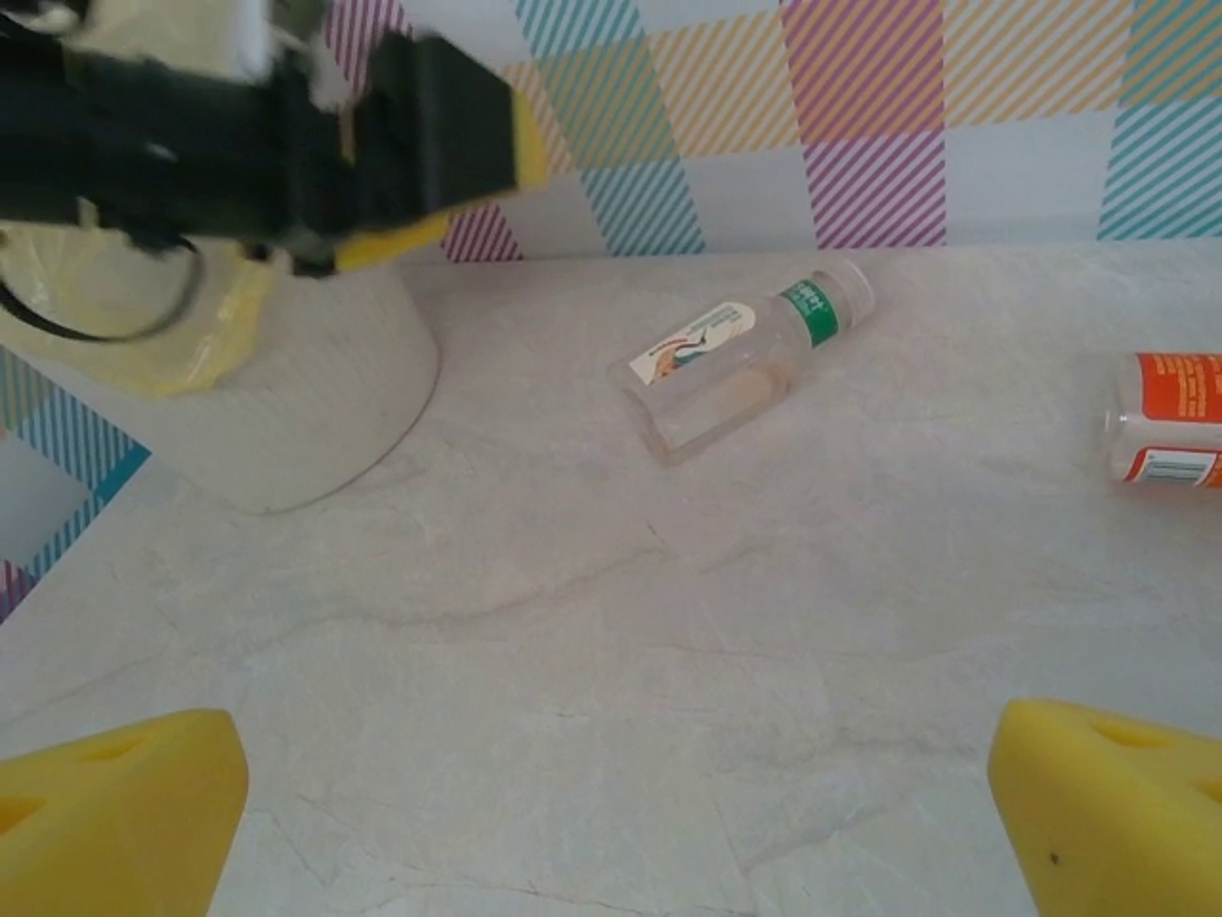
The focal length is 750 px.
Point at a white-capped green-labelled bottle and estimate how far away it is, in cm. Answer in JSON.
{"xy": [732, 362], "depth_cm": 43.3}
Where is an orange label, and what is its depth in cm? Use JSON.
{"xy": [1180, 383], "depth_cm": 30.9}
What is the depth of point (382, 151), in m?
0.24
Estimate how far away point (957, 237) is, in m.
0.50
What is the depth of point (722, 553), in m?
0.41
